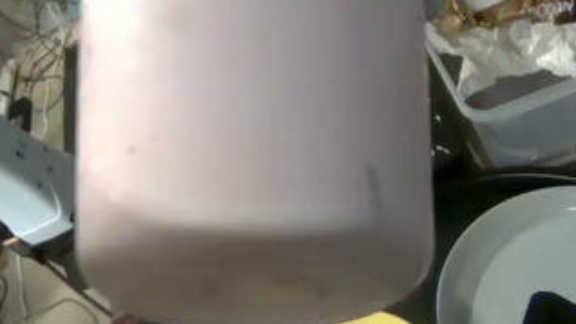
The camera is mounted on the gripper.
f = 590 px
Prompt: What's the distance to the spot at 15,57 from the camera position? Tell me briefly.
Response: Looks like 107.3 in.

Prompt: Does the camera see the spot at 140,194 from a shorter distance than the spot at 20,118? Yes or no?
Response: yes

Prompt: please estimate depth for the spot at 437,218
Tell me briefly.
Response: Approximately 20.4 in.

Prompt: From where this photo was taken, how far away is the spot at 462,58? Answer in a sentence.
Response: Its depth is about 21.8 in.

Prompt: I want to know how far the spot at 24,24 is from the camera. Tell me briefly.
Response: Somewhere near 105.0 in.

Prompt: Find the real distance, not the image one, between the spot at 437,218 and the spot at 20,118. Tell me briefly.
Response: Straight line: 91.8 in.

Prompt: Report the depth value at the spot at 450,210. Answer in a sentence.
Response: I'd say 20.3 in.

Prompt: Length of the straight line joining the spot at 450,210 and the spot at 15,57? Answer in a sentence.
Response: I'd say 106.6 in.

